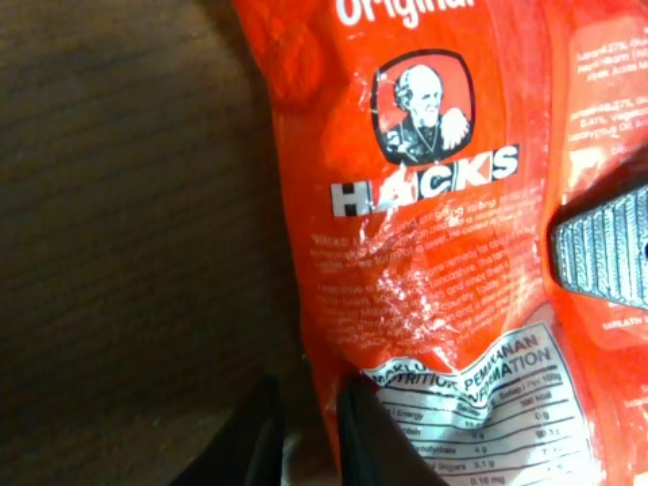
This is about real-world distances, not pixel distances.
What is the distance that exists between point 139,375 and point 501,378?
3.01 inches

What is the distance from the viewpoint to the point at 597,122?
9.8 cm

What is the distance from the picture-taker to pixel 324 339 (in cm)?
8.8

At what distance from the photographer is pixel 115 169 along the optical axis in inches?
3.54

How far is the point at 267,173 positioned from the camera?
10.1 centimetres

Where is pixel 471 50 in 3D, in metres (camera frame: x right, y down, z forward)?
(0.027, -0.035, 0.081)

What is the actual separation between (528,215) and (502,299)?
0.73 inches

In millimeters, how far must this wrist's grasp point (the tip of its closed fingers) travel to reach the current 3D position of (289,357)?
10

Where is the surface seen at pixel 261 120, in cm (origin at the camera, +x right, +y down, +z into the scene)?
(-1.5, -2.8, 10.0)

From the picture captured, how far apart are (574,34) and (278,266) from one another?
0.266 feet

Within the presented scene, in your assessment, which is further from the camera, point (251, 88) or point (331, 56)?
point (251, 88)

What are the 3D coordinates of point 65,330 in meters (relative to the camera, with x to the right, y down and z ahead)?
(-0.052, 0.018, 0.086)

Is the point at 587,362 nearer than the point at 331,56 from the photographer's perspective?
No

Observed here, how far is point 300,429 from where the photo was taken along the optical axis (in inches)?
4.00

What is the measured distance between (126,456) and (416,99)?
3.61 inches

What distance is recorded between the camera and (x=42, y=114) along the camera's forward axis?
8.6 cm

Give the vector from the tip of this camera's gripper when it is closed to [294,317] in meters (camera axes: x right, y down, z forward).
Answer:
(-0.002, -0.016, 0.007)

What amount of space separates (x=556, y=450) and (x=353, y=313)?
0.053 metres

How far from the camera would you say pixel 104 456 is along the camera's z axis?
3.46 inches

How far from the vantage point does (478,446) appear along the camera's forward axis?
0.300 ft

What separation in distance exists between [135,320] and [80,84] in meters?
0.050

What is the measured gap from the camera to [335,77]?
0.077 m

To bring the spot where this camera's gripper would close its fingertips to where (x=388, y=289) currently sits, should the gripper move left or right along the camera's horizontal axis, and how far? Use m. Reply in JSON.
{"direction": "right", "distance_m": 0.017}
